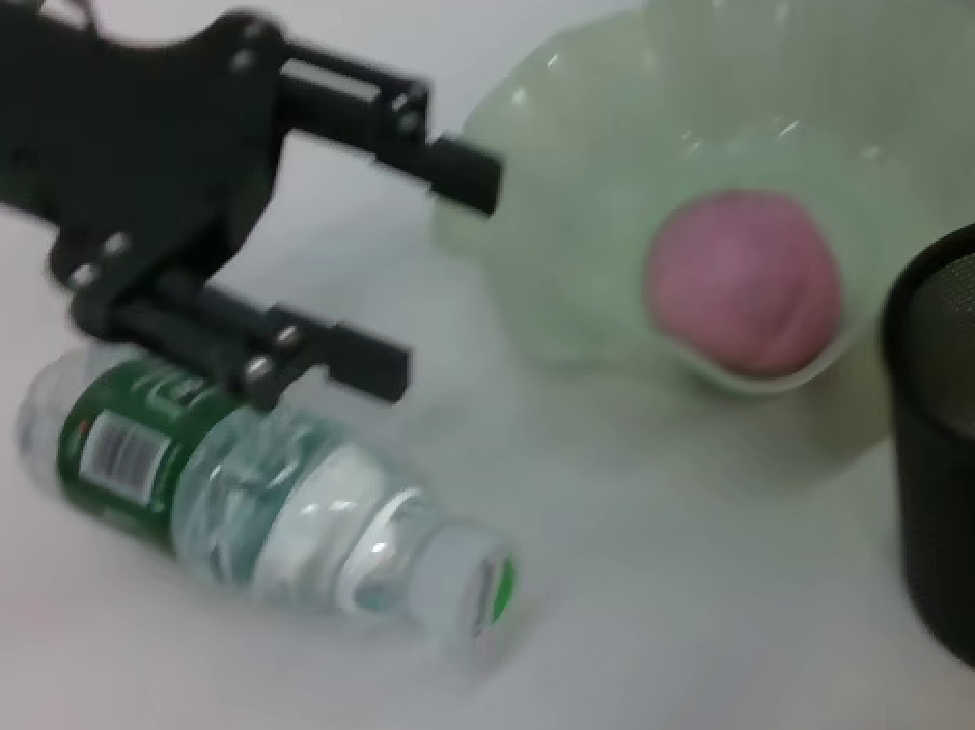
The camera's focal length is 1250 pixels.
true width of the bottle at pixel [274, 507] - 5.5 cm
